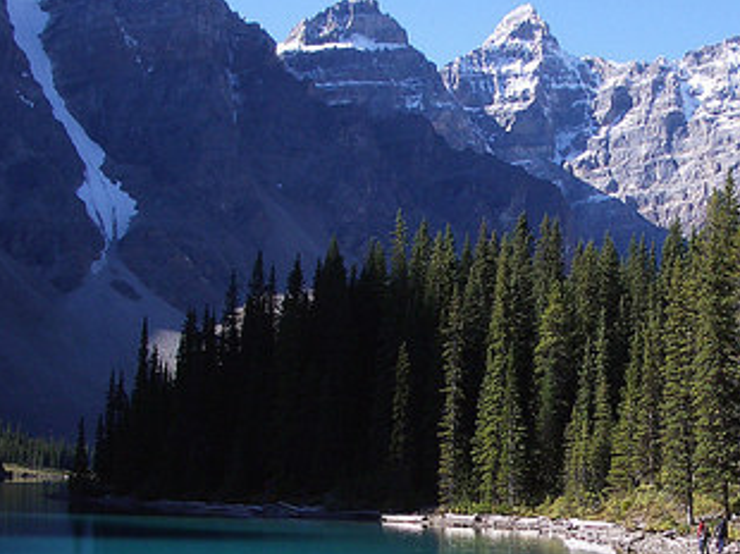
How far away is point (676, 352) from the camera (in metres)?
76.0

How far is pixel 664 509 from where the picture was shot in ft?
246

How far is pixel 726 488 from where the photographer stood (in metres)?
66.6

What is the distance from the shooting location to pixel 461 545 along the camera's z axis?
7336 cm

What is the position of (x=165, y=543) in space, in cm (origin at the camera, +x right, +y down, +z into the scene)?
(-1289, 1688, 7691)

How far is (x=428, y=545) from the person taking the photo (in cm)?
7370

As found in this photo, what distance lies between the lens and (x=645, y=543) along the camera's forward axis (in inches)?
2668

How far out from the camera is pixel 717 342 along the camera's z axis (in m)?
69.8

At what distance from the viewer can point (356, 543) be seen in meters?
75.5

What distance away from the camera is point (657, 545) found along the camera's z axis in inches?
2617

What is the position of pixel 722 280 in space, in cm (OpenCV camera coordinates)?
(2113, 16, 7131)
